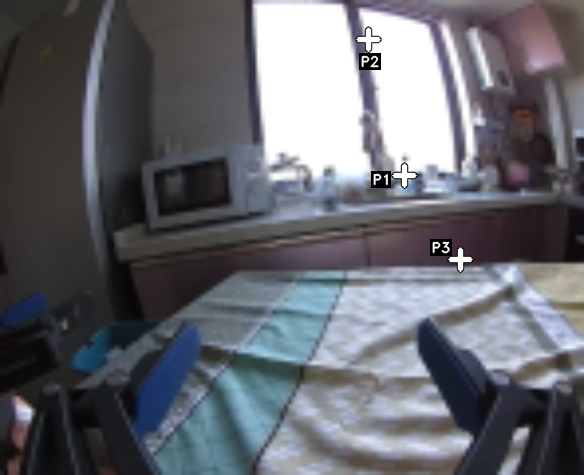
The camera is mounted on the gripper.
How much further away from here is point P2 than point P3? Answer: 0.475 m.
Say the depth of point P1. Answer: 1.346 m.
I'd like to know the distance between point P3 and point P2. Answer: 1.473 m.
